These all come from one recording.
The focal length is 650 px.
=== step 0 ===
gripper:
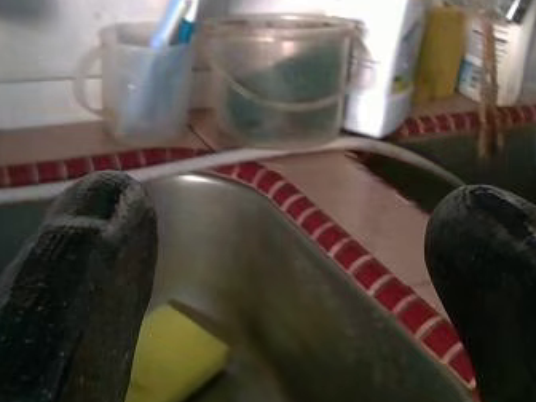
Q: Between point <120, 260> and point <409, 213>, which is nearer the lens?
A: point <120, 260>
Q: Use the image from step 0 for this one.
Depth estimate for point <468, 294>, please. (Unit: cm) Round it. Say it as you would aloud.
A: nine centimetres
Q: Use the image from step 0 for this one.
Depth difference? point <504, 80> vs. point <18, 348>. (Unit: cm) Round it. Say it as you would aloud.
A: fifty-eight centimetres
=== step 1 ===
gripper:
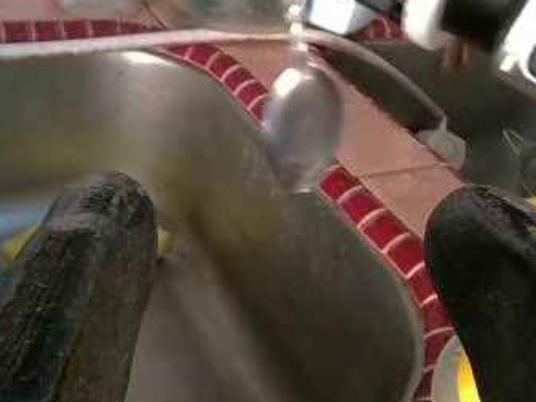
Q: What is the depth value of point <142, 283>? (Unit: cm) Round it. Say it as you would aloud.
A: ten centimetres
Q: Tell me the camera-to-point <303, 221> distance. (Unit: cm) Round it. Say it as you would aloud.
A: thirty-six centimetres
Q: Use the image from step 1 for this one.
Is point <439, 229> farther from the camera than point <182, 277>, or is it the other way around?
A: point <182, 277>
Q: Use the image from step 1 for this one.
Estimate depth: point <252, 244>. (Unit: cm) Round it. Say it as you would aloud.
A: forty-one centimetres
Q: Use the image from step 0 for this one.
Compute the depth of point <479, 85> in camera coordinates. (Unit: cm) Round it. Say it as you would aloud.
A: sixty-five centimetres
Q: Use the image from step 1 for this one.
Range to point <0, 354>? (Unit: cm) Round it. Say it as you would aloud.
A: six centimetres
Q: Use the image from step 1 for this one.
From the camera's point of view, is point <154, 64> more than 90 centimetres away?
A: no
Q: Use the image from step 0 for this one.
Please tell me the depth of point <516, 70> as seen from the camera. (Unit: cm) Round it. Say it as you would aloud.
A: sixty-four centimetres
